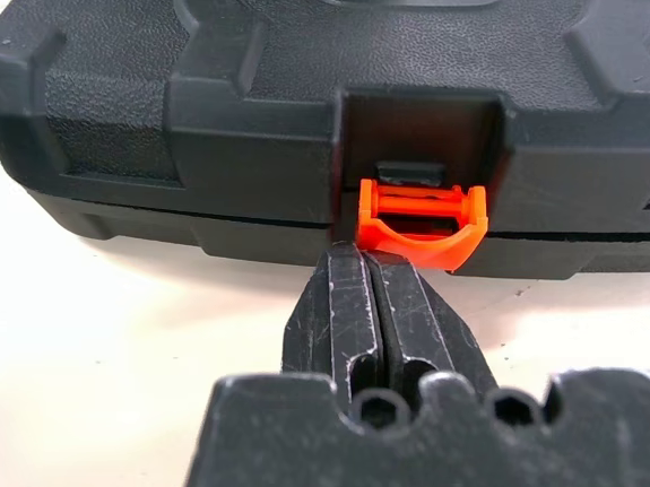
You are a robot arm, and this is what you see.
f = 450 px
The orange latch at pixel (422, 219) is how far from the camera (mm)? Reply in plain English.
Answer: The camera sees the orange latch at pixel (422, 219) at a depth of 101 millimetres.
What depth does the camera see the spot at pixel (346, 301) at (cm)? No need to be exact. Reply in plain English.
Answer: The spot at pixel (346, 301) lies at roughly 7 centimetres from the camera.
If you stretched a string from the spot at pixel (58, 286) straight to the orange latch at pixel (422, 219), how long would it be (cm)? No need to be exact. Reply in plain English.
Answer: distance from the spot at pixel (58, 286) to the orange latch at pixel (422, 219) is roughly 12 centimetres
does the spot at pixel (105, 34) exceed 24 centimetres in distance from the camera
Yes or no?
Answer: no
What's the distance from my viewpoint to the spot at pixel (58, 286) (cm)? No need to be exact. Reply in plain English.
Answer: The distance from the camera to the spot at pixel (58, 286) is 14 centimetres.
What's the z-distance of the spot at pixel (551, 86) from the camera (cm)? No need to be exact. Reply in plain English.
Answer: The estimated depth of the spot at pixel (551, 86) from the camera is 9 centimetres.
